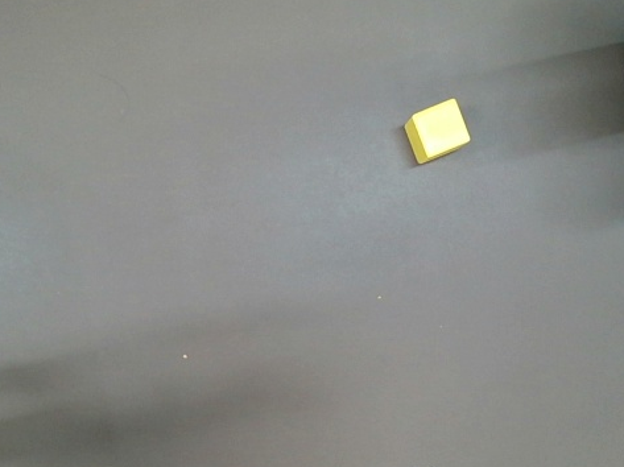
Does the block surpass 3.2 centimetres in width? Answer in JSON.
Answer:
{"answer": true}
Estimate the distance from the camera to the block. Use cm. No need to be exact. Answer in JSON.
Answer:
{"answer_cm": 55}
